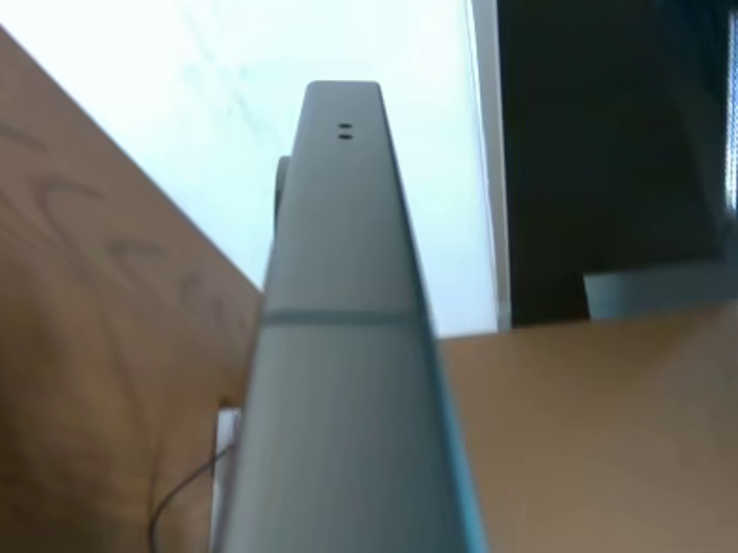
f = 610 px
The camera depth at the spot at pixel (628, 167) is 813 millimetres.
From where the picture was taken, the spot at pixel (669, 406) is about 1036 millimetres away.
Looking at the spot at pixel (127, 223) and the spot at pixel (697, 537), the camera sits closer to the spot at pixel (127, 223).
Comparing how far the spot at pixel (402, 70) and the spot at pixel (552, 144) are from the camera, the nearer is the spot at pixel (402, 70).
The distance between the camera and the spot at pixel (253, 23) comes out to 474 millimetres.
